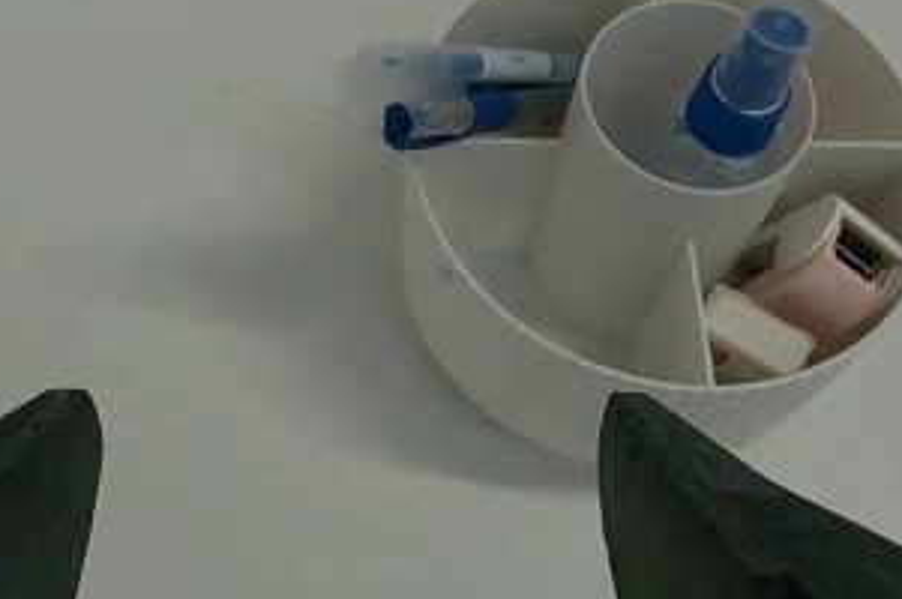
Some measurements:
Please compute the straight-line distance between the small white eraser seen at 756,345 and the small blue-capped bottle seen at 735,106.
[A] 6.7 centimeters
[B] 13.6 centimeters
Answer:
[A]
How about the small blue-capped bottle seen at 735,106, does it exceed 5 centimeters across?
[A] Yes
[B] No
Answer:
[B]
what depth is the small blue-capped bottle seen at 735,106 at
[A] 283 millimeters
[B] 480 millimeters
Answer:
[A]
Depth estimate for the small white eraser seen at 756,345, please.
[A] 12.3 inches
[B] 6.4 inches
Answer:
[A]
